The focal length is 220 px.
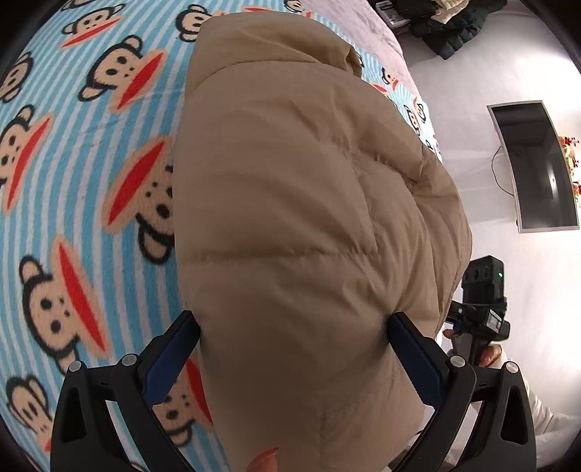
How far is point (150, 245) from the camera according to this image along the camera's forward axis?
130 millimetres

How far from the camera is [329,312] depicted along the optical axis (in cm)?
8.7

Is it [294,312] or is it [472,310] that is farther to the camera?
[472,310]

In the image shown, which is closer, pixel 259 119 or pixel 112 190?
pixel 259 119

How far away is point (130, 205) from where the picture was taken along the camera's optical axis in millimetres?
121

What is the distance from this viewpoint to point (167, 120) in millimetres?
136

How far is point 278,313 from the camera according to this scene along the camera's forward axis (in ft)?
0.273

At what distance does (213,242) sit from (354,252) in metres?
0.060

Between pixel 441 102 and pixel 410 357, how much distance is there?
167.5 centimetres

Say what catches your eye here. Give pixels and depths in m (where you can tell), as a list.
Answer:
- folded tan puffer jacket (290, 181): 0.086 m
- wall screen (534, 167)
- blue-striped monkey-print blanket (90, 181)

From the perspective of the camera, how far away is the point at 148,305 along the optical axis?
0.124 metres

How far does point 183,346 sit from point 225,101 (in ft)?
0.386

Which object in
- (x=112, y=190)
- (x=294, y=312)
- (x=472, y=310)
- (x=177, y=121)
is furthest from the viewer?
(x=472, y=310)

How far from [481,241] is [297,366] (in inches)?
53.66

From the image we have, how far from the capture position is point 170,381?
0.069 meters

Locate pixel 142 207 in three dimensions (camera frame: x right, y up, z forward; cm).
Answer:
(-10.3, 2.7, 12.7)

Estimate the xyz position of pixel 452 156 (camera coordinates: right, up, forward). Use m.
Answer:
(0.983, 0.561, 1.036)

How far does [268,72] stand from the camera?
89mm
